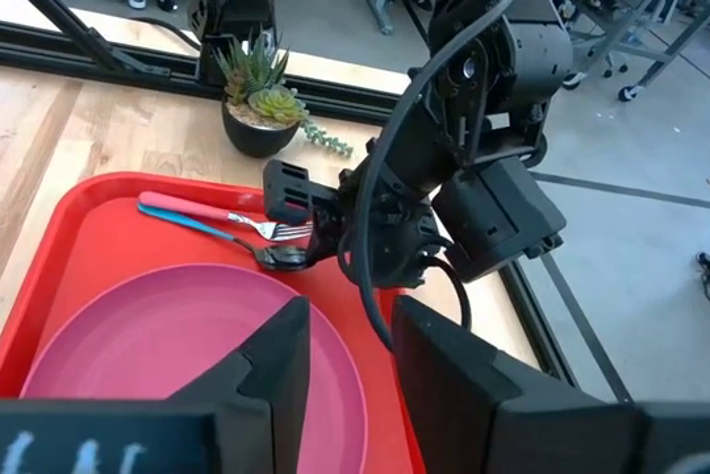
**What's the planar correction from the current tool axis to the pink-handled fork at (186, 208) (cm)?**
Aligning the claw with the pink-handled fork at (186, 208) in the tool frame takes 14.2 cm left and 7.3 cm down.

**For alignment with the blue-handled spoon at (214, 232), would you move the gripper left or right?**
Easy: left.

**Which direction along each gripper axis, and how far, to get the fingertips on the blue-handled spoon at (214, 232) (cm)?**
Go 10.9 cm left, 9.4 cm down and 32.5 cm forward.

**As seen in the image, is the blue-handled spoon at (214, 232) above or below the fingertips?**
The blue-handled spoon at (214, 232) appears above the fingertips in the image.

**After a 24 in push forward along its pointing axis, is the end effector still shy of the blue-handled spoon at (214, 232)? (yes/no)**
no

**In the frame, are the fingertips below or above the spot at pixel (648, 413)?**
The fingertips appear above the spot at pixel (648, 413) in the frame.

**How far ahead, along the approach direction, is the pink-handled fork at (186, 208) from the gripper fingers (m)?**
Estimated 0.341 m.

